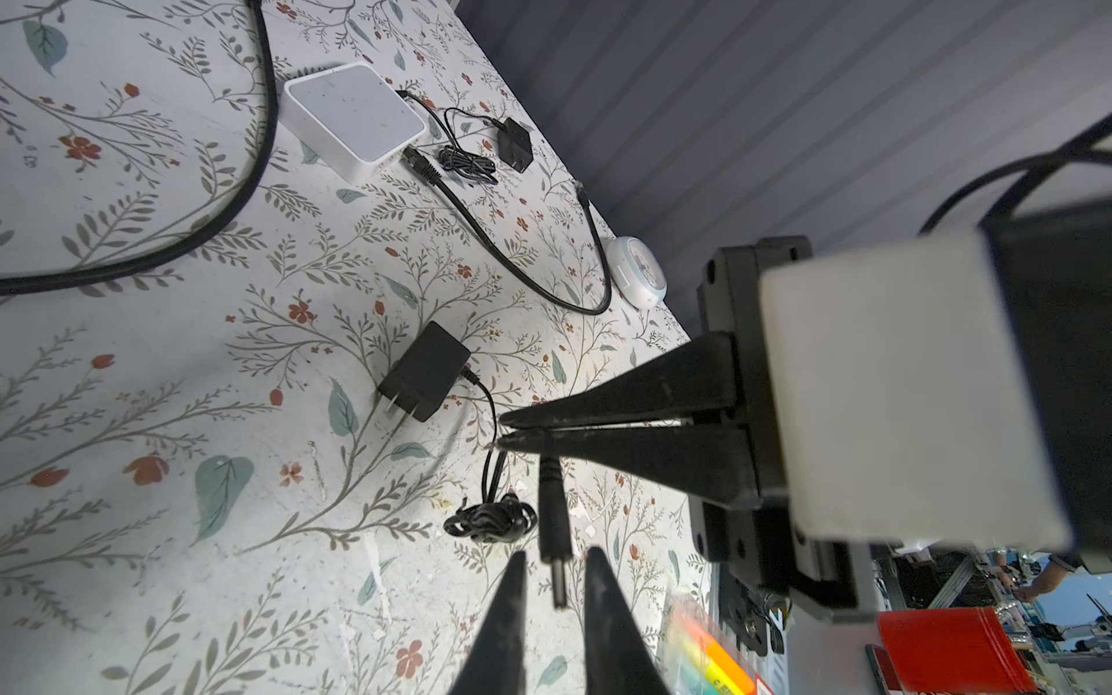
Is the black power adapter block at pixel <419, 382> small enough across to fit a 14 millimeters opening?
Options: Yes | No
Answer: No
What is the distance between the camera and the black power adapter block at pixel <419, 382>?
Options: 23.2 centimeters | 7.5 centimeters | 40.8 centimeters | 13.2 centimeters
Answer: 23.2 centimeters
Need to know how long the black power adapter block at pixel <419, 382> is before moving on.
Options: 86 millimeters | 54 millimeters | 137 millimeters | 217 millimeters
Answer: 54 millimeters
